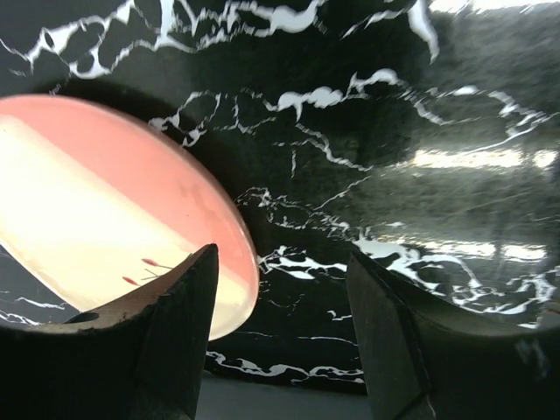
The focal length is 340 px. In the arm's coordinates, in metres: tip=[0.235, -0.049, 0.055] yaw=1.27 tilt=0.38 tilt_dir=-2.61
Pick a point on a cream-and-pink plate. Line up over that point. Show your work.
Cream-and-pink plate: pixel (106, 205)
Where the gripper would land: (304, 199)
Gap right in the image ≈ -0.130 m
Gap up in the image ≈ -0.020 m
Image right, in the arm's axes = (cos(yaw), sin(yaw)) = (cos(1.27), sin(1.27)) = (0.296, 0.955)
Image up, in the arm's axes = (-sin(yaw), cos(yaw)) = (-0.955, 0.296)
Move = gap right × image right + gap up × image up = -0.130 × (0.296, 0.955) + (-0.020) × (-0.955, 0.296) = (-0.019, -0.130) m
Target = tip + move = (0.235, -0.049) + (-0.019, -0.130) = (0.216, -0.179) m
Distance to move = √((-0.019)² + (-0.130)²) = 0.131 m
Already lined up (within 0.02 m)? 0.131 ≥ 0.02, so no
